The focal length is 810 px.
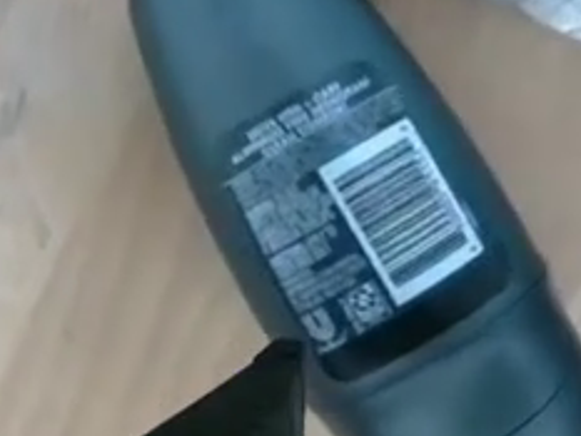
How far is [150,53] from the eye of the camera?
0.392 feet

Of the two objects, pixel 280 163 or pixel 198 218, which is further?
pixel 198 218

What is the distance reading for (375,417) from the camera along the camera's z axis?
112mm

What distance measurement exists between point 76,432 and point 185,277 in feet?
0.12

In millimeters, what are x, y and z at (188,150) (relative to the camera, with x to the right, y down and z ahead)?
(-14, -10, 118)

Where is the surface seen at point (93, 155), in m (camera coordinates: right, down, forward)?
(-0.032, -0.010, 0.137)

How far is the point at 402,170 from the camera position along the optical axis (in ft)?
0.36

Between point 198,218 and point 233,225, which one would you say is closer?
point 233,225

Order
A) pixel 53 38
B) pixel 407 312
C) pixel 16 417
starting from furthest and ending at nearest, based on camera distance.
pixel 16 417 > pixel 53 38 > pixel 407 312

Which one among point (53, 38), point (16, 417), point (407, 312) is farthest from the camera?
point (16, 417)

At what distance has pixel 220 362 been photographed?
0.511 ft

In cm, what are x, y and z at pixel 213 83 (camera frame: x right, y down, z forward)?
(-1.0, -1.8, 11.4)

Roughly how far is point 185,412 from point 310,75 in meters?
0.05

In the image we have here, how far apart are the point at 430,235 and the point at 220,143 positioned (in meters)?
0.03

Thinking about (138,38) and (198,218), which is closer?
(138,38)

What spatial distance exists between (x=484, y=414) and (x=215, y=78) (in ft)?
0.20

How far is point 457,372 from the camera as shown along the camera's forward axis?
0.11 meters

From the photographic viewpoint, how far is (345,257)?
110 mm

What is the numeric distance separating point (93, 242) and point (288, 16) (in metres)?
0.06

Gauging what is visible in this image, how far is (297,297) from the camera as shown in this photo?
0.11m

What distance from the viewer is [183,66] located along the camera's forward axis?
0.12 meters

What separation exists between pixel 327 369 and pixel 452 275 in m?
0.02

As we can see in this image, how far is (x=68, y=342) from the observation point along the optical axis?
150 millimetres
